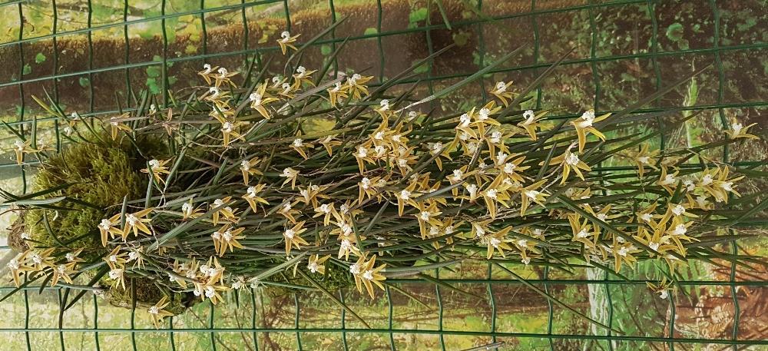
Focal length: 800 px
Compute the depth of the green moss clump located at (86,186) in camera coordinates. I need it in mm. Roughly is fine.
Answer:
About 651 mm.
how far away is the spot at (398,166) from the camera in this shot
I need it in mm. Roughly is fine.
Answer:
Somewhere near 585 mm.
Camera-to-spot at (392,147) range? I need it in mm. Roughly is fine.
Answer:
Roughly 566 mm.
How far apart, point to point, are the spot at (392,147) and the green moss clump located at (86,186)? I need it in mm. Roughly is fine.
Answer:
Just about 265 mm.
What's the camera's distance to the spot at (713,179)? I need it in mm. Roughly is fine.
Answer:
The depth is 576 mm.
I'd like the distance from the camera to the spot at (697,200). I need it in mm. Roughly is fine.
Answer:
Roughly 596 mm from the viewpoint.
What distance separates the spot at (697,200) from the spot at (398,166)? I need it in mm. Roughly is fine.
Answer:
~226 mm
